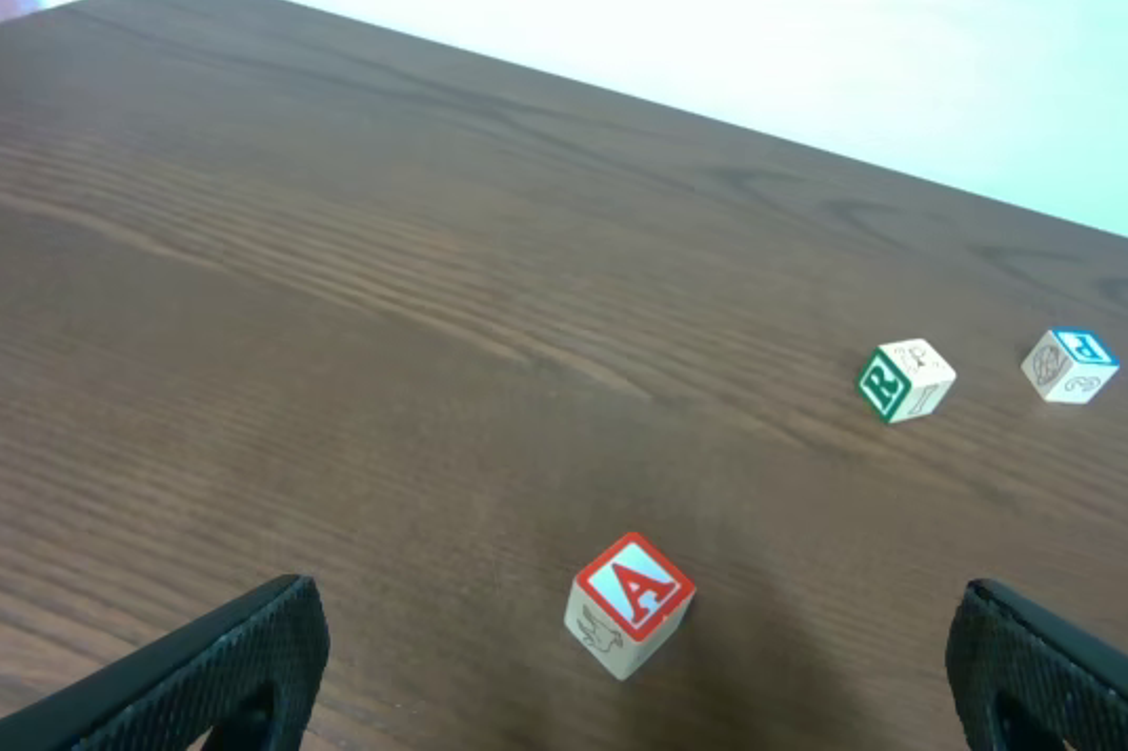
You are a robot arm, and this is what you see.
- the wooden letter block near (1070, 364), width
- 4.3 centimeters
